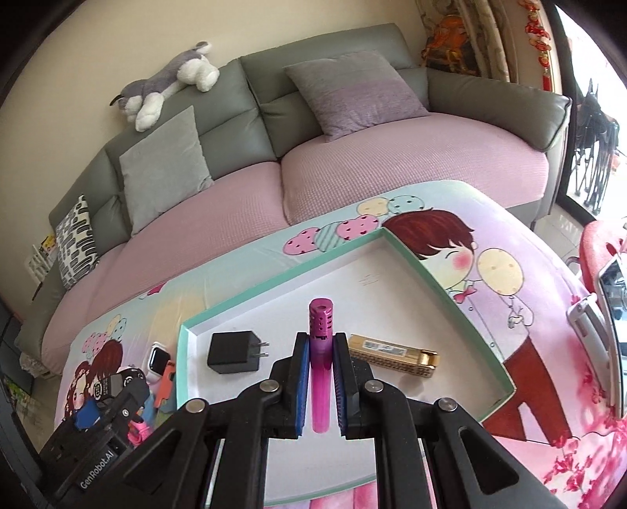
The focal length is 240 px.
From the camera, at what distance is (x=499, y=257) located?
0.735 feet

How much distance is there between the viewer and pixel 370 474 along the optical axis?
143mm

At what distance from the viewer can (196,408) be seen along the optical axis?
0.061m

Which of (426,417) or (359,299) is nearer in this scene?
(426,417)

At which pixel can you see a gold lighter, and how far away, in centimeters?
(392,354), 18.8 centimeters

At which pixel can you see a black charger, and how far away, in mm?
(234, 352), 230 mm

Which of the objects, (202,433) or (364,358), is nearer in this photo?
(202,433)

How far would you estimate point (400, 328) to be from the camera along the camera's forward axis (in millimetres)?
223

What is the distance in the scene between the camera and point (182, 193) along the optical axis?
727 mm

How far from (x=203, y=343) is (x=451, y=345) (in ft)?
0.959

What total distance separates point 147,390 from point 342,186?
468mm

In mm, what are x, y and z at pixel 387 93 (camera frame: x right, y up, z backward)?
(245, 643, -639)

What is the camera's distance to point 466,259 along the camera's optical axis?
0.241m

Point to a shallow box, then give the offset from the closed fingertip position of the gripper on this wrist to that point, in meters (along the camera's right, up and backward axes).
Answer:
(408, 266), offset (0.100, 0.047, -0.129)

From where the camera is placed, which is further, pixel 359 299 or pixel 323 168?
pixel 323 168

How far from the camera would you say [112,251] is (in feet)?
2.822

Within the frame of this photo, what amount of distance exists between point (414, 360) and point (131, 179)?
1.073m

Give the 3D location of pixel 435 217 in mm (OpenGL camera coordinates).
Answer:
(164, 82, -303)

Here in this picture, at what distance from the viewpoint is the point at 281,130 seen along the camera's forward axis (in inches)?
31.66

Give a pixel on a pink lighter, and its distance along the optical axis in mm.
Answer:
[320, 352], 105 mm

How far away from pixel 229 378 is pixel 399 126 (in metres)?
0.802
